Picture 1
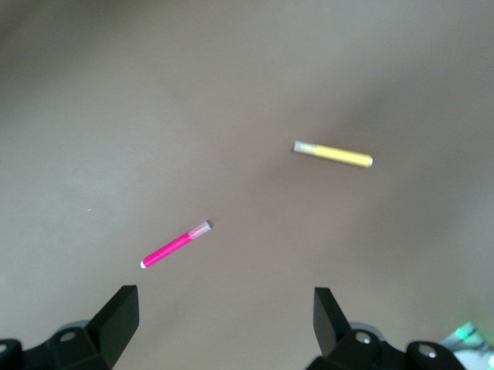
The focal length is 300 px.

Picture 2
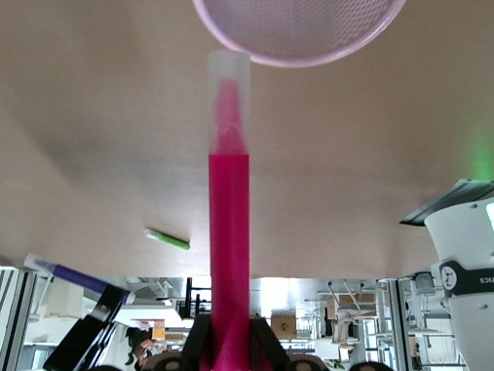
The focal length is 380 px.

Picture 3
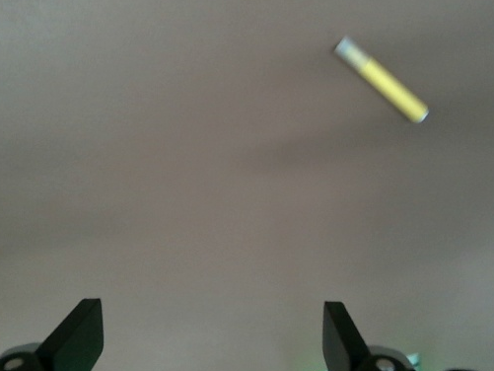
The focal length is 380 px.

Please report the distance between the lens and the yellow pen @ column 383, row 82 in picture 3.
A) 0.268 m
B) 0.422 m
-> B
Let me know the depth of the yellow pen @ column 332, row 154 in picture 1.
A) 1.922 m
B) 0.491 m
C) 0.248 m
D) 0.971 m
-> B
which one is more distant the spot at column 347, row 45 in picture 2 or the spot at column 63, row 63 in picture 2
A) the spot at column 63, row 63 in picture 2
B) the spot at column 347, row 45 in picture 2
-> A
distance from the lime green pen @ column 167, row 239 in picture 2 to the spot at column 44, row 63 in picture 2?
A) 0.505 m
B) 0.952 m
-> A
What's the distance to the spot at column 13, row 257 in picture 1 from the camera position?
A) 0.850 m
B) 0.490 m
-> B
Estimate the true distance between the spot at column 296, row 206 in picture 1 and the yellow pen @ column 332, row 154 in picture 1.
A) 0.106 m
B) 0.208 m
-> A
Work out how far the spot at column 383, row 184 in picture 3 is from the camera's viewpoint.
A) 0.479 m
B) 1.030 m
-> A
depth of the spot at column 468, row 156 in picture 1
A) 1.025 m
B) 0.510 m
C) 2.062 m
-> B
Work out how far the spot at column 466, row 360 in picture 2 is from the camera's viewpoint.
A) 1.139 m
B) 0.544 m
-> B
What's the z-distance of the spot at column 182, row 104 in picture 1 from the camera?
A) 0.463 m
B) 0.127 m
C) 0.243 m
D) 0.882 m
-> A
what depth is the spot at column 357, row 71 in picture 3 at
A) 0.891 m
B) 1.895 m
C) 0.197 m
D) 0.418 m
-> D
